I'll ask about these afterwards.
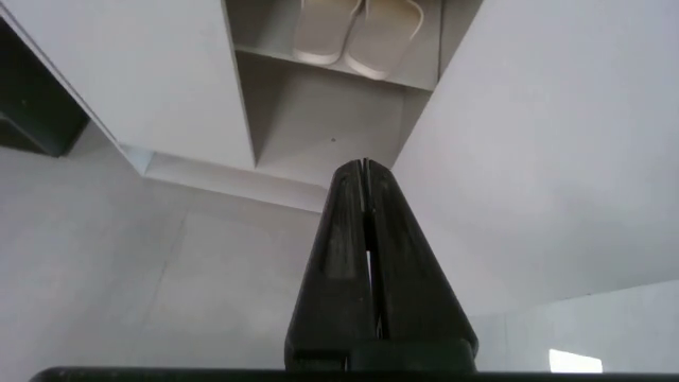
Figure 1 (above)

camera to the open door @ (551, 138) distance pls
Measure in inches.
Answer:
10.9
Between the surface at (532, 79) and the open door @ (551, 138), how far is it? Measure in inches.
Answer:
2.0
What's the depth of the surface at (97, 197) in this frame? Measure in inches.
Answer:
34.7
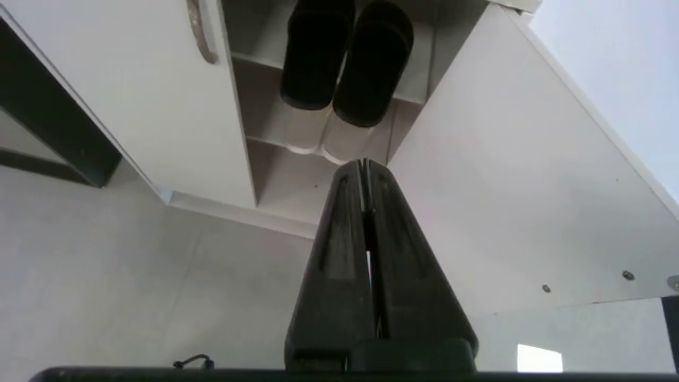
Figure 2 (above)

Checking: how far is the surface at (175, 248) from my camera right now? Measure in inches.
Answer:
41.9
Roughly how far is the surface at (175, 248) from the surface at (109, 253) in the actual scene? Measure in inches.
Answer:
7.5
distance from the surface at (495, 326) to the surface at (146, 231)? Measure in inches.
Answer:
43.3
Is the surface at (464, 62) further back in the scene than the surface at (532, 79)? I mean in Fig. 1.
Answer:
Yep.
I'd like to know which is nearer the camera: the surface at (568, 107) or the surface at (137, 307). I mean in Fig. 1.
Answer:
surface at (568, 107)
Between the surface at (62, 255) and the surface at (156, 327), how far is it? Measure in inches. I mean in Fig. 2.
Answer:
14.6
